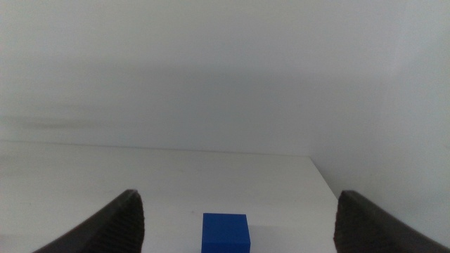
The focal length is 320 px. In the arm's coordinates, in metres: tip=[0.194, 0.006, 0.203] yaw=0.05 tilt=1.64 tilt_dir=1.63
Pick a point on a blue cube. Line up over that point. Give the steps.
Blue cube: pixel (225, 232)
Where the gripper would land: below the image
Gap right in the image ≈ 0.005 m
Gap up in the image ≈ 0.187 m
Image right, in the arm's axes = (cos(yaw), sin(yaw)) = (cos(0.05), sin(0.05)) = (0.999, 0.050)
Image up, in the arm's axes = (-sin(yaw), cos(yaw)) = (-0.050, 0.999)
Move = gap right × image right + gap up × image up = 0.005 × (0.999, 0.050) + 0.187 × (-0.050, 0.999) = (-0.004, 0.187) m
New position = tip + move = (0.194, 0.006) + (-0.004, 0.187) = (0.190, 0.193) m
Length of the move = √((-0.004)² + 0.187²) = 0.187 m
Lined up to begin with (within 0.02 m)? 0.187 ≥ 0.02, so no
